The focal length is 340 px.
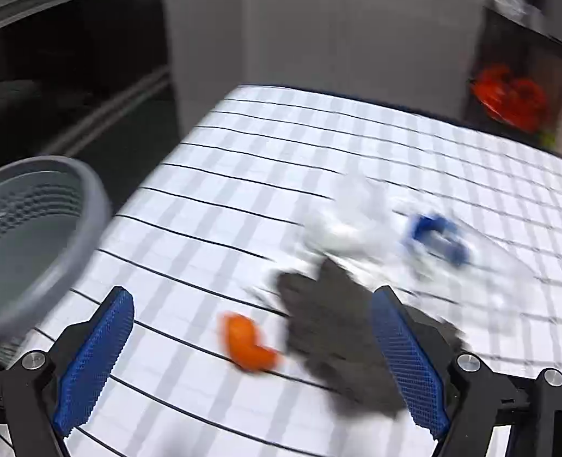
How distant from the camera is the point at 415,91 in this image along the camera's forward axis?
1.096 m

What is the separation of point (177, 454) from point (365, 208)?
0.758 ft

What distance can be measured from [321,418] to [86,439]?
15.3 centimetres

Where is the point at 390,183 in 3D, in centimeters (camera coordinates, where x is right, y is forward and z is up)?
(12.3, 35.8, 4.9)

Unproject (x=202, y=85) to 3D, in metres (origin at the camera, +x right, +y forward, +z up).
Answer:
(-0.243, 0.973, 0.454)

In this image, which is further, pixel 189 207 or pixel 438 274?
pixel 189 207

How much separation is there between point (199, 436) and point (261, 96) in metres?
0.464

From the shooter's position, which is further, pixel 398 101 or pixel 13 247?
pixel 398 101

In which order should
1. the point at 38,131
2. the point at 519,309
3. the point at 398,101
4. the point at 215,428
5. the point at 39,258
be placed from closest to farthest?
the point at 215,428 < the point at 519,309 < the point at 39,258 < the point at 38,131 < the point at 398,101

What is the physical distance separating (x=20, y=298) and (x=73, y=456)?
128 mm

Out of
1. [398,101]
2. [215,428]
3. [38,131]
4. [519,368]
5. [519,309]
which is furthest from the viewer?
[398,101]

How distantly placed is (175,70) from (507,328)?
0.908 m

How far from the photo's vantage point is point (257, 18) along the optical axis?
42.33 inches

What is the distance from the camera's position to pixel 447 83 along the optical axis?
3.368 feet

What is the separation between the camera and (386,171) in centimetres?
37.2

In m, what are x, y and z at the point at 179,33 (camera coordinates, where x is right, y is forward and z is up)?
(-0.264, 0.761, 0.524)

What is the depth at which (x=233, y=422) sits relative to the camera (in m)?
0.183

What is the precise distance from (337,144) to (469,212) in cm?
18.3

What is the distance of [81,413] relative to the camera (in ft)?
0.203

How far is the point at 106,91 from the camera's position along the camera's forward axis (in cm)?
58.7

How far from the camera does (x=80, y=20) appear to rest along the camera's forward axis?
44.6 centimetres

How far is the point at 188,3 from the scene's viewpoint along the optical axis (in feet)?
2.443

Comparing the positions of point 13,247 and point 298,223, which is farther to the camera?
point 13,247
